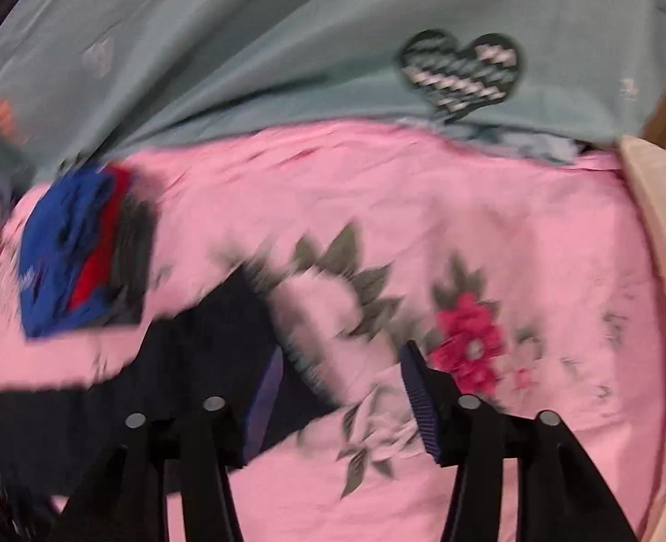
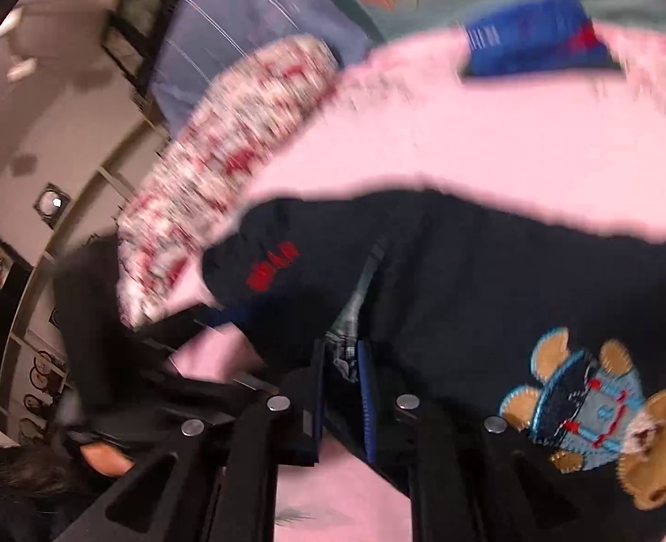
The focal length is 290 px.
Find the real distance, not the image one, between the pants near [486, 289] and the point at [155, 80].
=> 1.809 m
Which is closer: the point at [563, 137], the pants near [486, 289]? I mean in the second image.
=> the pants near [486, 289]
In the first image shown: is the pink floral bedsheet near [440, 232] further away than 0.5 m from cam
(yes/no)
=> no
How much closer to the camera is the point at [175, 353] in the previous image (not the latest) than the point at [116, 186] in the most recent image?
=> 1.605 m
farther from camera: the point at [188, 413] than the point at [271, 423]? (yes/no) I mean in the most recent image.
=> yes
